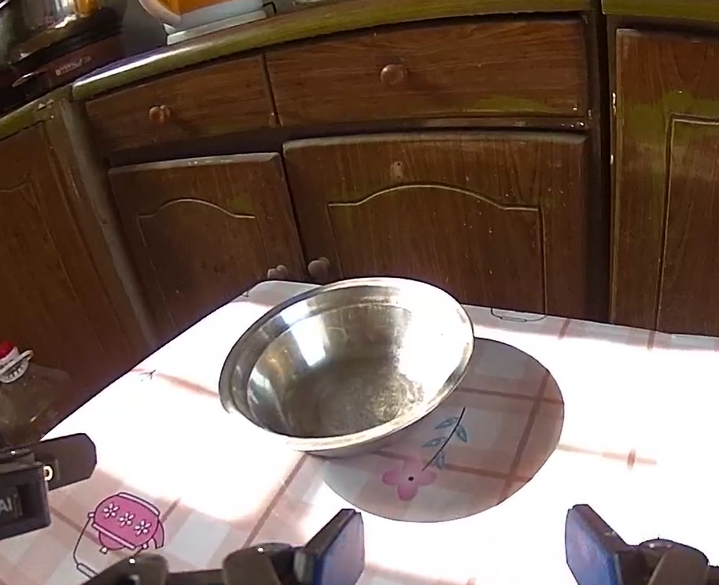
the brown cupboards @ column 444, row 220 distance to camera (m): 0.659
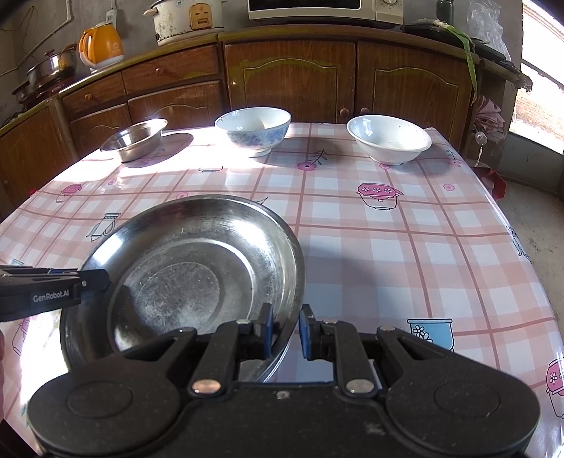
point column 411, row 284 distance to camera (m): 0.233
